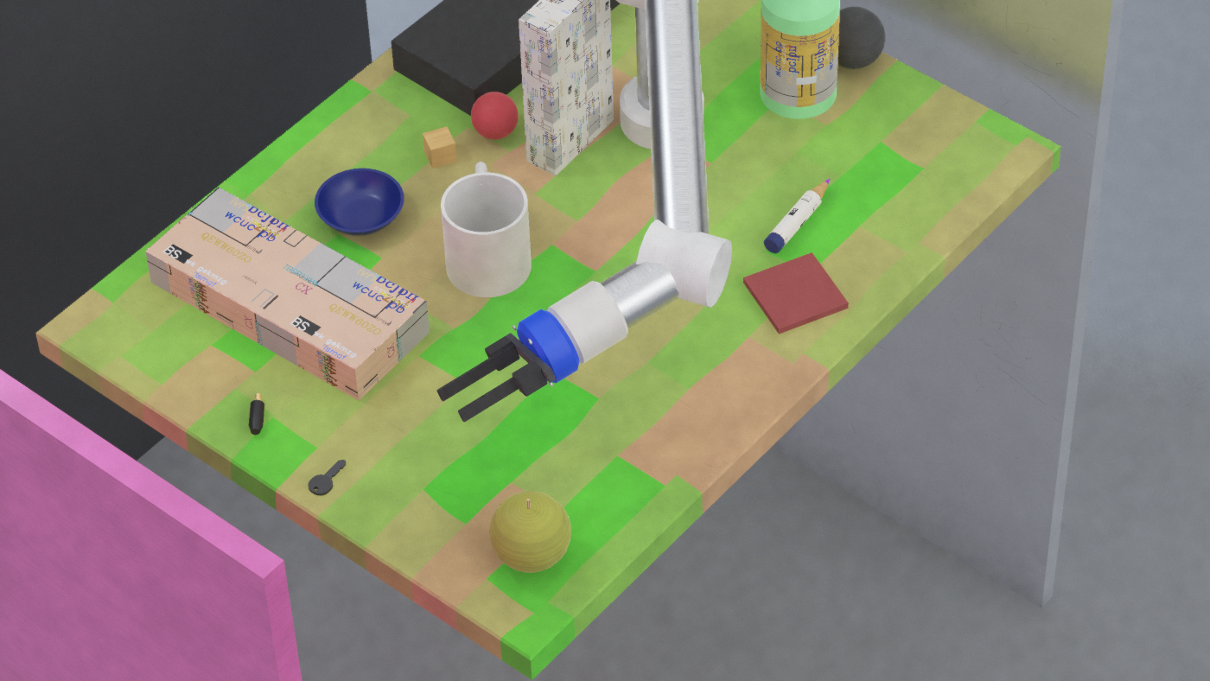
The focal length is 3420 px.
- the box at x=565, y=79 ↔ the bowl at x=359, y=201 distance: 0.2 meters
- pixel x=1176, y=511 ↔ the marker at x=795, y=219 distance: 0.9 meters
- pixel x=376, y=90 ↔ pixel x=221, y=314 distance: 0.3 meters
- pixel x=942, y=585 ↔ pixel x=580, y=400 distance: 0.9 meters
